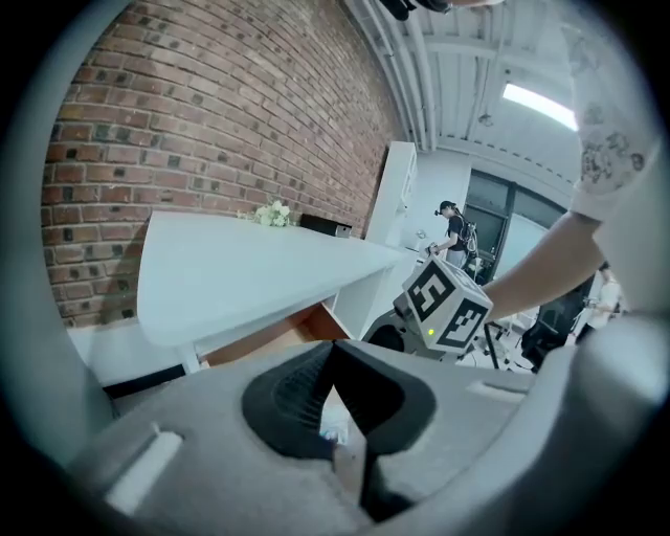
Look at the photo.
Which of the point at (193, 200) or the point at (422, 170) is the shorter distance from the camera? point at (193, 200)
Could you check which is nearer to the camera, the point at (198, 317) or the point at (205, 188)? point at (198, 317)
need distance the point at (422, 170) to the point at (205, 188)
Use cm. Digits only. 309.2
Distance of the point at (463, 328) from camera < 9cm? no
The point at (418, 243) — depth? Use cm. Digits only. 208.7
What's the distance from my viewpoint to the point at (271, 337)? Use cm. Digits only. 31.7
